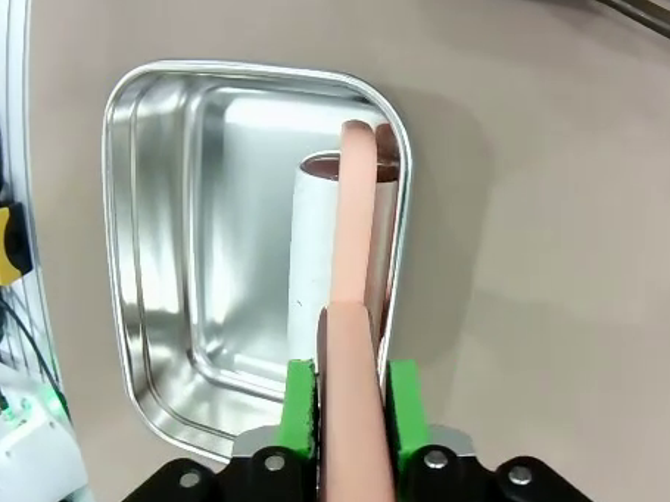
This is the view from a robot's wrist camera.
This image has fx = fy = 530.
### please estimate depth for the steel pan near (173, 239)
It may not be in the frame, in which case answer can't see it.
10.3 inches

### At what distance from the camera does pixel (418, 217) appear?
9.3 inches

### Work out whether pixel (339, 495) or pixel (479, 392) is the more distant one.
pixel (479, 392)

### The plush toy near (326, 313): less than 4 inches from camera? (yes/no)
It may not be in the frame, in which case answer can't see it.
can't see it

